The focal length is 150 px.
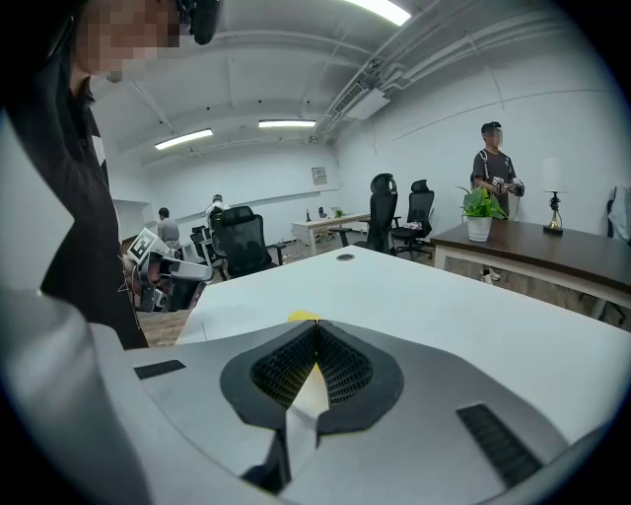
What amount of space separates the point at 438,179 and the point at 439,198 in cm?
32.2

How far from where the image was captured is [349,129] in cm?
345.8

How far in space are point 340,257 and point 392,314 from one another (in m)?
0.317

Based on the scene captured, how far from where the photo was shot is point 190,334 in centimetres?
22.3

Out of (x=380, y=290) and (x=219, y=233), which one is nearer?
(x=380, y=290)

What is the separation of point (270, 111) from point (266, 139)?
42.70 inches

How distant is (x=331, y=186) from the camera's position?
4.661 m

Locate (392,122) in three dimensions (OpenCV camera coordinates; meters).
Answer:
(1.521, -2.495, 2.265)

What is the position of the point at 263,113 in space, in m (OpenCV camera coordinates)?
(-1.162, -2.963, 2.542)

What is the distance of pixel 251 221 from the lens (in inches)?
59.79

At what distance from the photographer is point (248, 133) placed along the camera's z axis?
125.07 inches

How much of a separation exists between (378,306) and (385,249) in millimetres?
1173

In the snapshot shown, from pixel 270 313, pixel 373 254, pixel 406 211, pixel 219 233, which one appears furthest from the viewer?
pixel 406 211

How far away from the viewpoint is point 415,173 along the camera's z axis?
88.29 inches

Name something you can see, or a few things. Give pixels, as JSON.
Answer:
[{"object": "potted plant", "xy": [480, 210]}, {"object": "person", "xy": [493, 163]}, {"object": "corn cob", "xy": [304, 317]}]

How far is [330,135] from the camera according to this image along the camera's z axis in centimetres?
395.8

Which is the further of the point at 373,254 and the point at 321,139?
the point at 321,139

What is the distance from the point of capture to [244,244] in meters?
1.474
